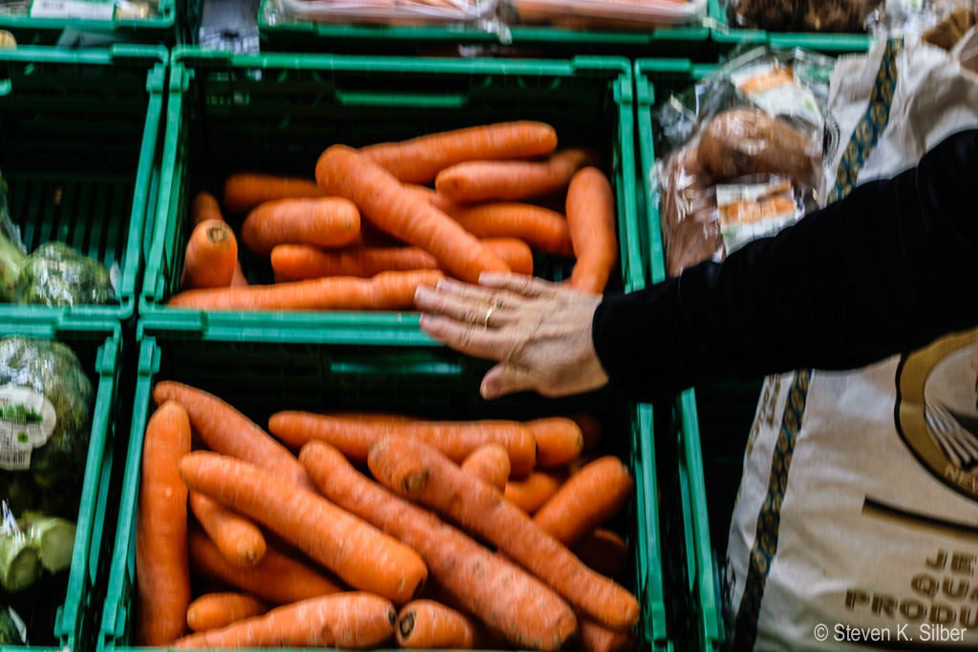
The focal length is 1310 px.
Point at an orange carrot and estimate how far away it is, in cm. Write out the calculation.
Location: (316, 293)
Edges: (167, 303), (437, 282)
Size in the image = √((437 − 167)² + (303 − 282)²) = 271 px
Real size ≈ 20.9 cm
Depth = focal length × real size / size in the image = 1310 × 20.9 / 271 = 101.0 cm
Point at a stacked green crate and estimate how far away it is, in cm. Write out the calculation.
Location: (366, 115)
Edges: (162, 180), (632, 111)
Size in the image = √((632 − 162)² + (180 − 111)²) = 475 px
Real size ≈ 39.1 cm
Depth = focal length × real size / size in the image = 1310 × 39.1 / 475 = 107.8 cm
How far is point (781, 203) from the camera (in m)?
0.950
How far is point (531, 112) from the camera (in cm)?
110.5
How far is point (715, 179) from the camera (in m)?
0.981
